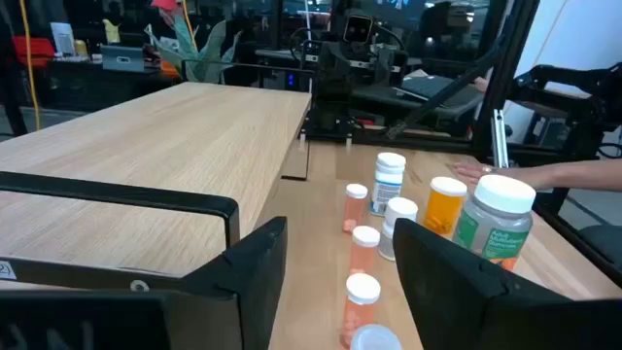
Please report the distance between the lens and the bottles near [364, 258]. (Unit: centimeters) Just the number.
31.4
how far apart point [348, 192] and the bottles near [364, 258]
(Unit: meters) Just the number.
0.107
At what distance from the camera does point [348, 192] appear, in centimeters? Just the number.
40.0
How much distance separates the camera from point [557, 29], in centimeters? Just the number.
170.6
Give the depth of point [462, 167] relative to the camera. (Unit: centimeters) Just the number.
68.2
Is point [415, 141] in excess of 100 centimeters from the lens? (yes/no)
No
